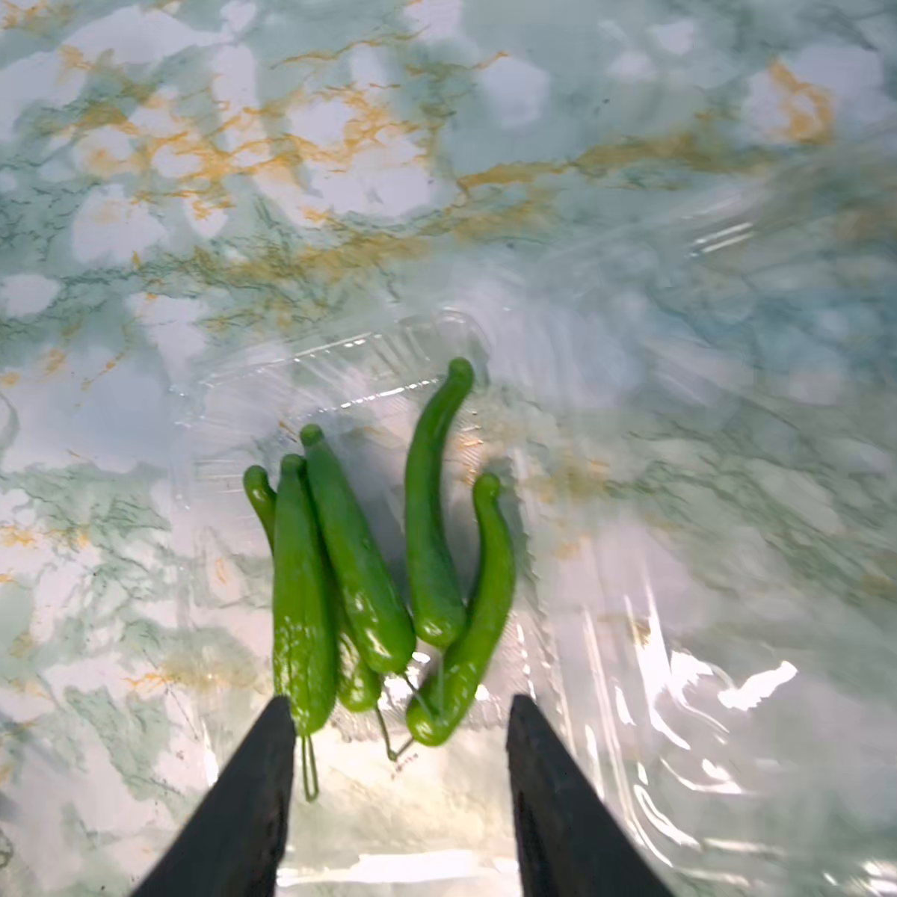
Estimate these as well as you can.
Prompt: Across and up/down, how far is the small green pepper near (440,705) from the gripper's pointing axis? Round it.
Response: It's 2cm right and 9cm down.

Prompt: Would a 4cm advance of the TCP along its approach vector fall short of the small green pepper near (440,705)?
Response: yes

